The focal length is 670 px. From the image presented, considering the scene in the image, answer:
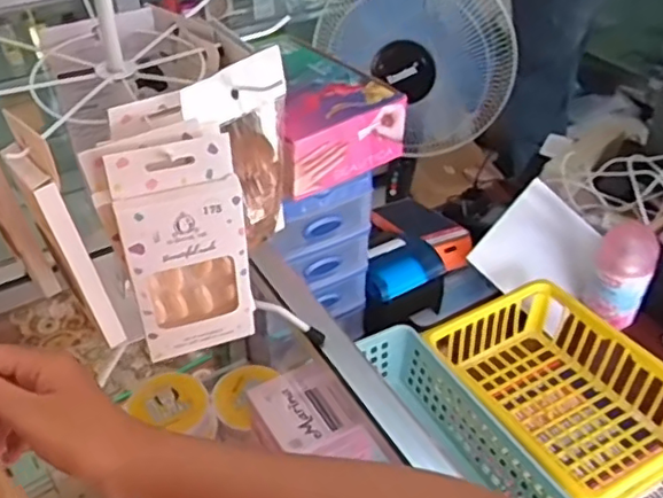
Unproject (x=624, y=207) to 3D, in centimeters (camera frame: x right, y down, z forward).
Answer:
(42.1, -5.9, 102.7)

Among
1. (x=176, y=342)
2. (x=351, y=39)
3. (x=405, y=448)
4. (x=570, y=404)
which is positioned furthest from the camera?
(x=351, y=39)

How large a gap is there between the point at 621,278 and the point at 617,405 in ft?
0.50

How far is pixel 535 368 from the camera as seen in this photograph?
0.83 meters

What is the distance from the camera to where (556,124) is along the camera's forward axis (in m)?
2.13

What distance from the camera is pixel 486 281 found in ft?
2.93

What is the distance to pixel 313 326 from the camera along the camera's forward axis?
53.5cm

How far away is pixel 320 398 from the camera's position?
1.823 feet

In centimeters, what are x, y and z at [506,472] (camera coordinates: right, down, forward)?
(17.2, 22.3, 68.2)

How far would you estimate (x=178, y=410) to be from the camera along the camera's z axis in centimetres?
64.2

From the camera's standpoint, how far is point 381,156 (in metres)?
0.69

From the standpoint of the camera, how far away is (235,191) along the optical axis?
36.4 cm

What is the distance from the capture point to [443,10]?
1342mm

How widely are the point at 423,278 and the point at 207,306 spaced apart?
0.49 meters

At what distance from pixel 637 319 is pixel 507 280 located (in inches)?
6.45

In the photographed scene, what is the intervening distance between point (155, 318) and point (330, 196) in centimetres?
33.9

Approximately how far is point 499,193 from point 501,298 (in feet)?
1.04

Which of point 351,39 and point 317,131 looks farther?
point 351,39

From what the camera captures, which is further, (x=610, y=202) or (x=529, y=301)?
(x=610, y=202)

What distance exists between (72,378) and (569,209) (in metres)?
0.78

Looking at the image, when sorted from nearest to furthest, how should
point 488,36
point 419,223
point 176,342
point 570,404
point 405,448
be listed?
point 176,342 < point 405,448 < point 570,404 < point 419,223 < point 488,36

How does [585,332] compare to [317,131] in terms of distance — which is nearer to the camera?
[317,131]

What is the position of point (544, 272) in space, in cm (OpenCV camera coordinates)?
(28.1, 3.3, 93.2)
